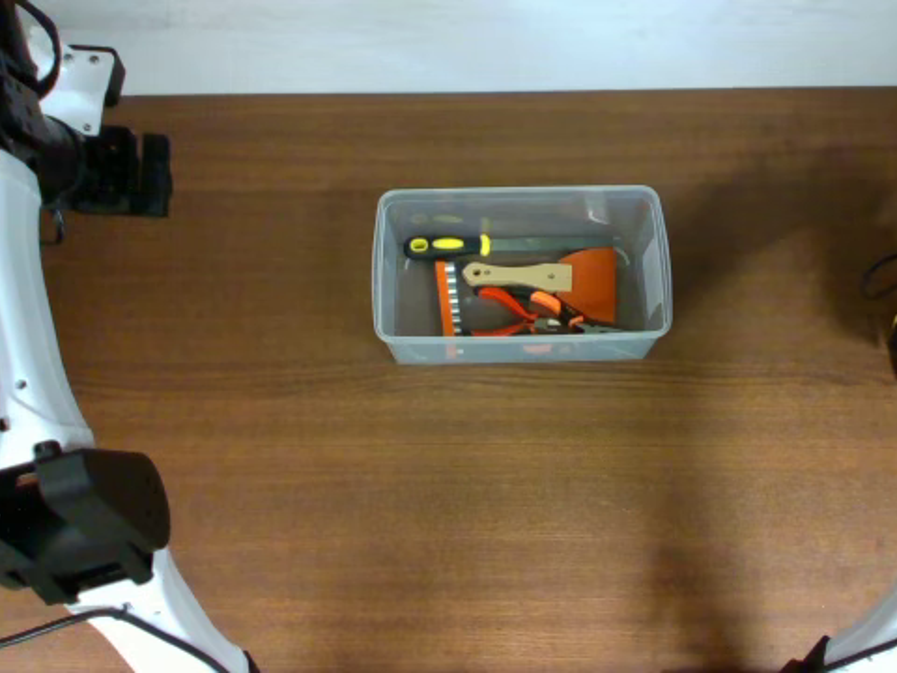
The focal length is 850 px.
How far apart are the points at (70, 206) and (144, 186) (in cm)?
5.7
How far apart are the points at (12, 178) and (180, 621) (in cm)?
31.2
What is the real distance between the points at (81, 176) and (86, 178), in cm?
0.9
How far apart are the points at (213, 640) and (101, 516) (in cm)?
22.2
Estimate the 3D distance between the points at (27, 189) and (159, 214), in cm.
18.1
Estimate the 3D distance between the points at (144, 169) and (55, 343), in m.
0.227
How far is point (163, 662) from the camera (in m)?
0.595
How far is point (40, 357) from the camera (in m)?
0.473
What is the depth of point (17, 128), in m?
0.504
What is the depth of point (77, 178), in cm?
62.7
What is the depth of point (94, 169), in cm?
64.8
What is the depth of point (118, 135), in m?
0.659
